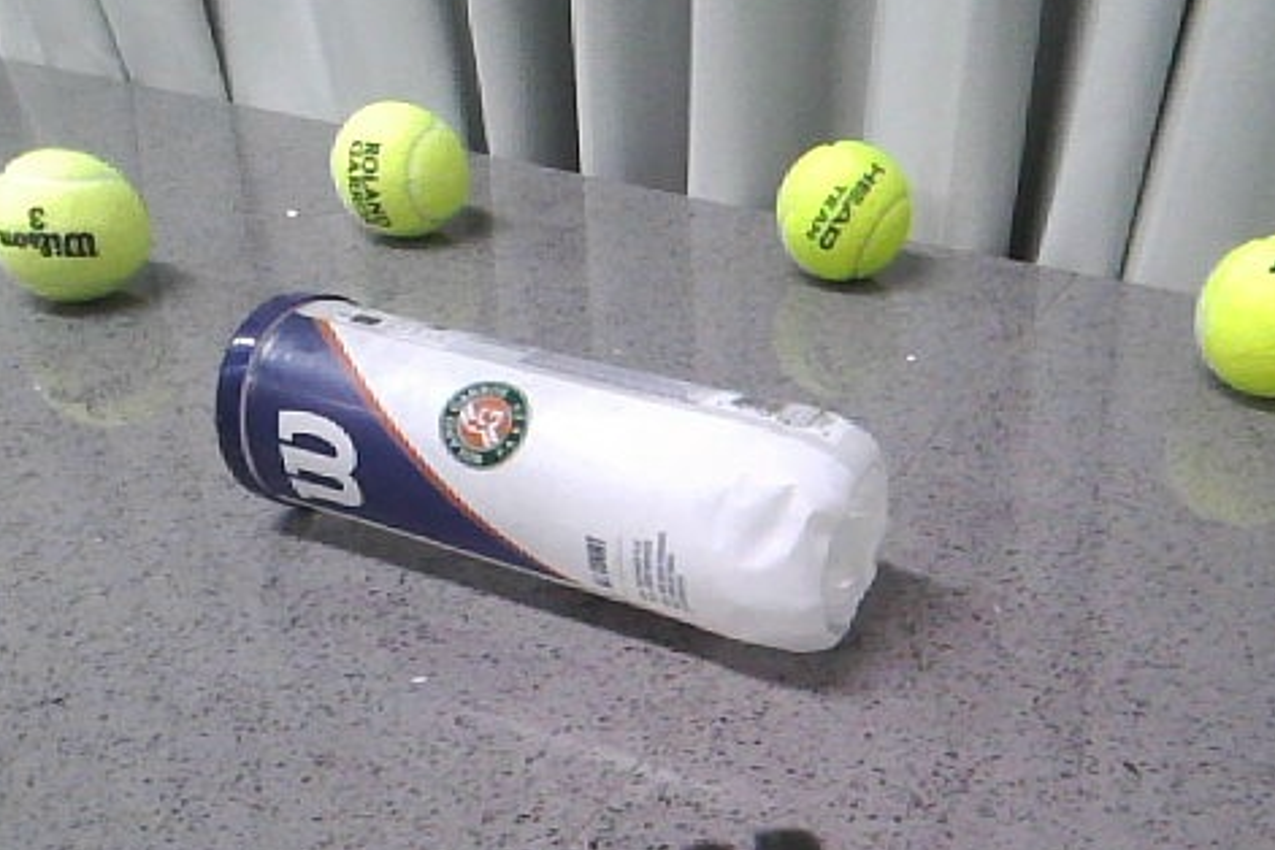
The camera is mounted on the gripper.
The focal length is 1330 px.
[request] Estimate the tennis can's real width, not how big it looks in the image. (Unit: centimetres) Leave out the unit.
[reply] 6.9
[request] wondering how long the tennis can is
(Unit: centimetres) Leave out the unit.
[reply] 22.6
[request] Estimate depth: the tennis can. (Unit: centimetres) Leave out the unit.
[reply] 40.1
